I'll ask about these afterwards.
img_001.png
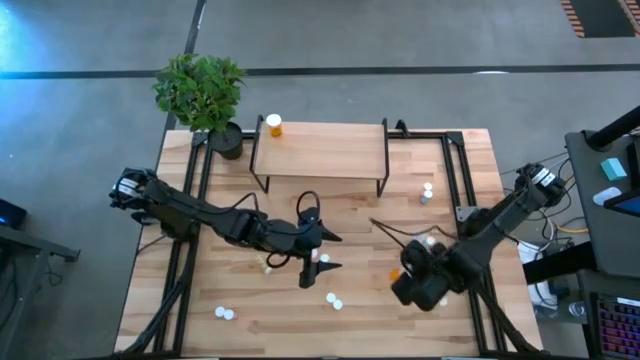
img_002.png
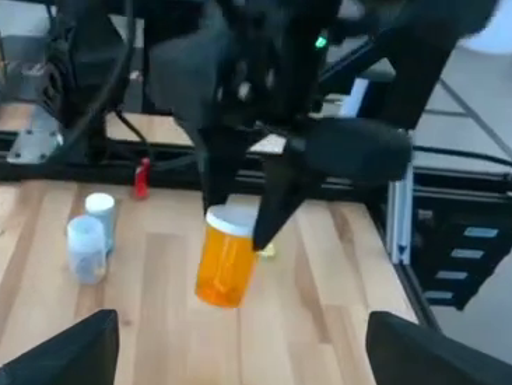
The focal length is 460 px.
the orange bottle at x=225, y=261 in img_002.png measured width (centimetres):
4.1
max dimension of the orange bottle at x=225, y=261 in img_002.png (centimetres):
7.5
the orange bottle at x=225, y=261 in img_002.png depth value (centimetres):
31.2
